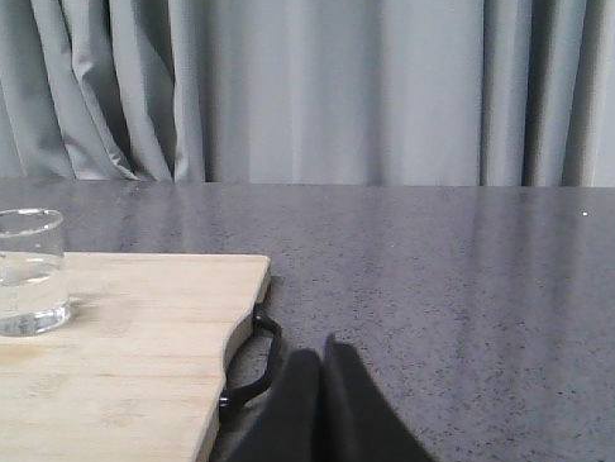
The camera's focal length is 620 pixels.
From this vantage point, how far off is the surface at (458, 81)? 28.4 in
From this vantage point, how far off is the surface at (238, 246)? 21.7 in
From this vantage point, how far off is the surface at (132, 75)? 29.2 in
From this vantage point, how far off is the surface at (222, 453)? 10.9 in
